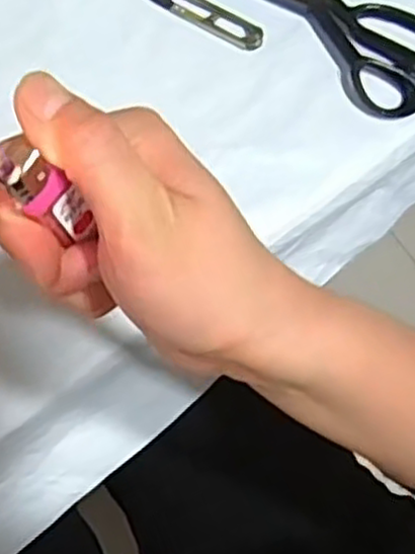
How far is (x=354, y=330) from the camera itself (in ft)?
0.924

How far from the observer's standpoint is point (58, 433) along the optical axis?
479 millimetres

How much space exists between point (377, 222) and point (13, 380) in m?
0.281

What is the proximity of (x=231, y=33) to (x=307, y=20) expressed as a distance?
0.177 feet

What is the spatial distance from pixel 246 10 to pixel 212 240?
1.103ft

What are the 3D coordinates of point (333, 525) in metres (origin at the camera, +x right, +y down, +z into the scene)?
(0.086, 0.167, 0.525)

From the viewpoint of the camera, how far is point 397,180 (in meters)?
0.531

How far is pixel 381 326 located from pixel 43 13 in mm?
347

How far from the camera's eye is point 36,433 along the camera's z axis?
0.468m

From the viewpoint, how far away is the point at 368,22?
1.676 feet

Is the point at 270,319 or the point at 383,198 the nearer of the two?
the point at 270,319

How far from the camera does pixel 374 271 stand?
121.6cm

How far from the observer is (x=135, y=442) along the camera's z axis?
0.512 metres

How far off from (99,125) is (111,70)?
317 millimetres

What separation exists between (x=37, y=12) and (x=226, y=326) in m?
0.359

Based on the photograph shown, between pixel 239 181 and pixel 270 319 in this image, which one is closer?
pixel 270 319

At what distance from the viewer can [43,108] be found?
0.707 feet

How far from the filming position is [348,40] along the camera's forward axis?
50.7 cm

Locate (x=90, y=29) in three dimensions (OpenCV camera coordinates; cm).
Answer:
(-8.3, -17.4, 51.2)

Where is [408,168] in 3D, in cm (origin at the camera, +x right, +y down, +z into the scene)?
(14.5, -7.8, 53.1)
